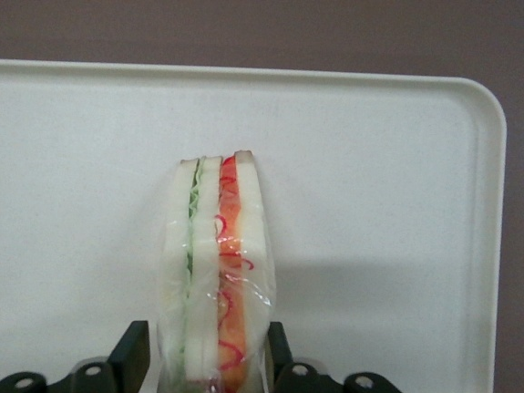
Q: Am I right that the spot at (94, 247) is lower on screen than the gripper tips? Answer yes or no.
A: No
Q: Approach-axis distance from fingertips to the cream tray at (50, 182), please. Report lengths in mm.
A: 70 millimetres
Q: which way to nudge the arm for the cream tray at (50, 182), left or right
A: Left
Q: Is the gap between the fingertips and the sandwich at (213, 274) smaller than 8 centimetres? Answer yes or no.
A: Yes
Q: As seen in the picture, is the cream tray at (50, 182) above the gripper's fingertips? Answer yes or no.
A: Yes
